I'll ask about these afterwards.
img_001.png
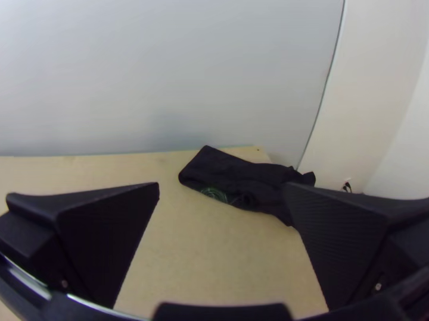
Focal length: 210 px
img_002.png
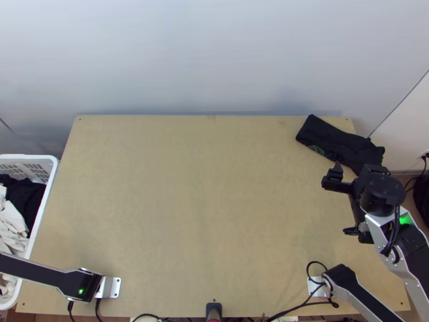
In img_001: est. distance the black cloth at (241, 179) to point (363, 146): 93.4 centimeters
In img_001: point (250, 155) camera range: 60.6 centimeters
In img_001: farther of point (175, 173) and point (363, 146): point (363, 146)
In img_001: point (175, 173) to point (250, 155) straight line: 23.0 centimeters
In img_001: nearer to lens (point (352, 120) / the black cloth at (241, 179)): the black cloth at (241, 179)
